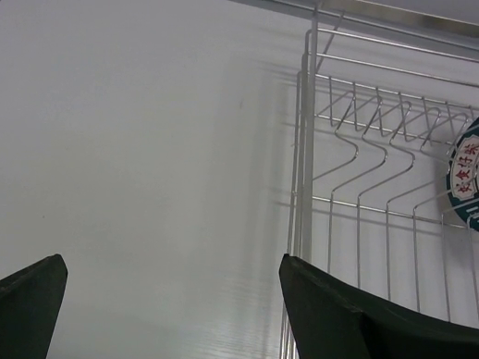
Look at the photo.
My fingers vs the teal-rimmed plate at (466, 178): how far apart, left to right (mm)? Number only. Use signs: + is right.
324
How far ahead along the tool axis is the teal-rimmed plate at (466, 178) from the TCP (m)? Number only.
0.212
